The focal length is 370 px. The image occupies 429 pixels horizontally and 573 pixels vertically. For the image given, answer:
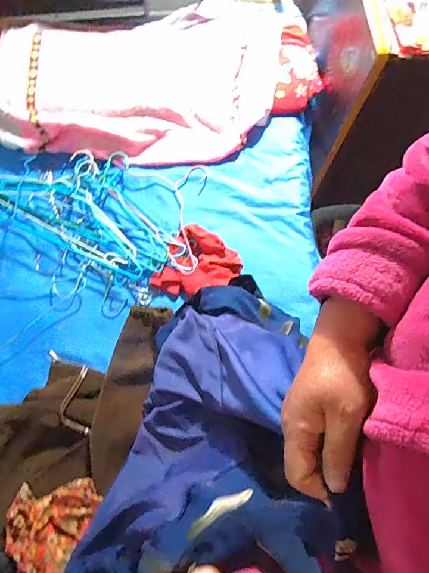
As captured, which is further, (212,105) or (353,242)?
(212,105)

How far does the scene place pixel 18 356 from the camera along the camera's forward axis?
76.6 centimetres

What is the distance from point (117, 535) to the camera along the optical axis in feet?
2.001

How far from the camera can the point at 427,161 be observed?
1.010ft

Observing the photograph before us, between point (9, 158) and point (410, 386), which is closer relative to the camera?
point (410, 386)

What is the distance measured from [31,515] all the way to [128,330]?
1.204 ft

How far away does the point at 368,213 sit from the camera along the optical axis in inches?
12.71

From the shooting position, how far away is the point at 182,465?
61.7 cm

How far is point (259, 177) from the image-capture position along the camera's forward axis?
882 millimetres

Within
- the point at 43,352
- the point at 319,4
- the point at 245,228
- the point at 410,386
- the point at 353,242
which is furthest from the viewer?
the point at 319,4

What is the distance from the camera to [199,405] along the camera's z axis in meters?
0.671

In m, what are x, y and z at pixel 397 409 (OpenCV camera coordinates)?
(0.109, 0.073, 0.221)

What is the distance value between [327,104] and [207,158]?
0.335 m

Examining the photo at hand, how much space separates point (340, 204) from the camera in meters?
1.239

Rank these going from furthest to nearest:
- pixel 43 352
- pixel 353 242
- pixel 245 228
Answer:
pixel 245 228, pixel 43 352, pixel 353 242

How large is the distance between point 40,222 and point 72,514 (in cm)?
60.8

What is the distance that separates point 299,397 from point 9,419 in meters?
0.642

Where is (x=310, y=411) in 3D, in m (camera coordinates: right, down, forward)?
(0.074, 0.096, 0.285)

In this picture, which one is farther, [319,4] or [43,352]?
[319,4]

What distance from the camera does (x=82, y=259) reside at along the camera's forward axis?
0.825 metres

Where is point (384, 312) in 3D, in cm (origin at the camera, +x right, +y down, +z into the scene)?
(13.0, 2.0, 28.2)

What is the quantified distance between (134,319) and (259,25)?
78.7 centimetres

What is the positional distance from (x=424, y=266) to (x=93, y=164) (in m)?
0.783
